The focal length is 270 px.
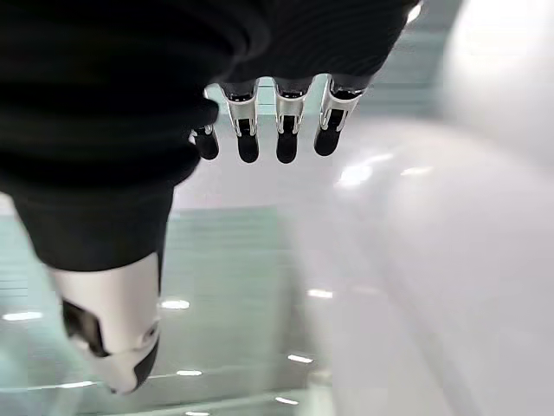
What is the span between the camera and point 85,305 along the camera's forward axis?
7.6 cm

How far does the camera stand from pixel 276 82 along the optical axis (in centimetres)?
12.5

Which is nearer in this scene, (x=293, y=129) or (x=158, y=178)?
(x=158, y=178)

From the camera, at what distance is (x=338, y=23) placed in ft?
0.248

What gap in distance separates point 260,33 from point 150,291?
0.081 metres

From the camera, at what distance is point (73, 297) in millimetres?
76

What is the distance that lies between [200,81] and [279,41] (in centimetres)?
3.1

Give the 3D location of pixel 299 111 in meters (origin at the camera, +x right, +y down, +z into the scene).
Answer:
(0.020, -0.063, 0.159)

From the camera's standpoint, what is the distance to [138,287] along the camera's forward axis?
7.9 cm

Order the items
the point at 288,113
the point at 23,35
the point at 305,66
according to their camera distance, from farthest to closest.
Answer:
1. the point at 288,113
2. the point at 305,66
3. the point at 23,35

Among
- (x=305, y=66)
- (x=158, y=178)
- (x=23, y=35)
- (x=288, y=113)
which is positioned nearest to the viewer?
(x=23, y=35)

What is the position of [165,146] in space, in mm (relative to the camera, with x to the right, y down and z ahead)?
(-23, -17, 64)

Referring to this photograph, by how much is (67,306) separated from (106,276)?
0.024 m

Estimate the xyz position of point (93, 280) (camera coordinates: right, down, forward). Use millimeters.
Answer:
(-43, 15, 70)

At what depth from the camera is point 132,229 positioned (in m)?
0.067

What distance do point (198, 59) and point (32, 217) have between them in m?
0.050

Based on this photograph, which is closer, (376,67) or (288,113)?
(376,67)

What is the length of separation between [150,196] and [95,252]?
0.019m

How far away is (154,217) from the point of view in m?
0.070

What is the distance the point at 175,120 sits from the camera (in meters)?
0.061

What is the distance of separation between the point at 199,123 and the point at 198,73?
1.1 centimetres

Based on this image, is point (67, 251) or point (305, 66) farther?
point (305, 66)

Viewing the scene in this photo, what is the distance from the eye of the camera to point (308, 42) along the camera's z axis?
0.081 m
